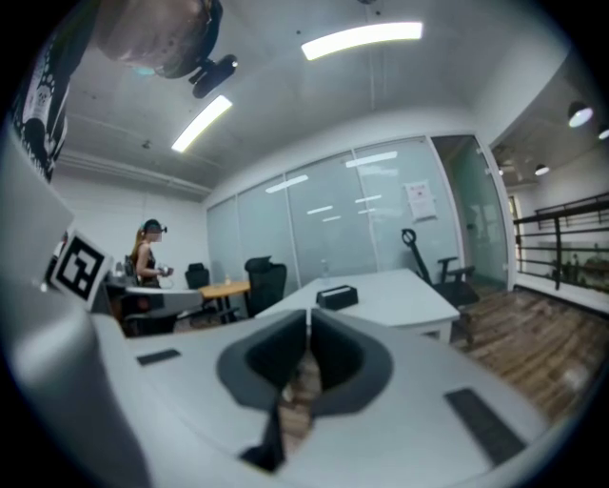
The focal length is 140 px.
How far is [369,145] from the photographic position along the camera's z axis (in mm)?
1657

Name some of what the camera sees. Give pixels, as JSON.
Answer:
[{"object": "standing person", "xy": [147, 253]}]

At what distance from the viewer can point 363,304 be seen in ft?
2.327

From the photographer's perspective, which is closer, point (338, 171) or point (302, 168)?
point (338, 171)

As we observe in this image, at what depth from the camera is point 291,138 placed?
2.186 meters

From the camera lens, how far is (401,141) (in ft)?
4.920

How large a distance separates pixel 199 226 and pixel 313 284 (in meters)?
3.294

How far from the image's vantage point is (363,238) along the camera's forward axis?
169.6 centimetres

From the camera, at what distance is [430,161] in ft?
4.441

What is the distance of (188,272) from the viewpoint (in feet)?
8.316

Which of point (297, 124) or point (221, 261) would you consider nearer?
point (297, 124)

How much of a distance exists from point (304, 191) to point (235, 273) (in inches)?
78.97

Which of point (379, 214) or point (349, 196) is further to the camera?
point (349, 196)

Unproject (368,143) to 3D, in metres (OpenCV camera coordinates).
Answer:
(0.826, -1.320, 1.653)

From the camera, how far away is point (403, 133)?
1.479 meters

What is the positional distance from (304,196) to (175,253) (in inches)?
119.28

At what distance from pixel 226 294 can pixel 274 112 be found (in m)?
3.064

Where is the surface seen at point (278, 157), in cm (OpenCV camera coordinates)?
(-52.4, -144.3, 228.0)
